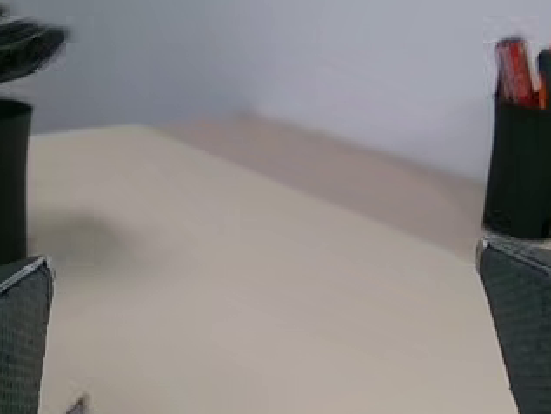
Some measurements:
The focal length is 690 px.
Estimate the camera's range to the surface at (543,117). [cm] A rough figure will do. 57 cm or so.
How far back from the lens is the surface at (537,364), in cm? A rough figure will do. 9 cm.
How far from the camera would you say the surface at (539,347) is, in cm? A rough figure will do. 9 cm from the camera.
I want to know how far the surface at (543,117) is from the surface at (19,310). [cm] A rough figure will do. My estimate is 55 cm.
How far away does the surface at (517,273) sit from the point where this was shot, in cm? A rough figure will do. Estimated at 9 cm.
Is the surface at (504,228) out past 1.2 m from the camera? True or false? False
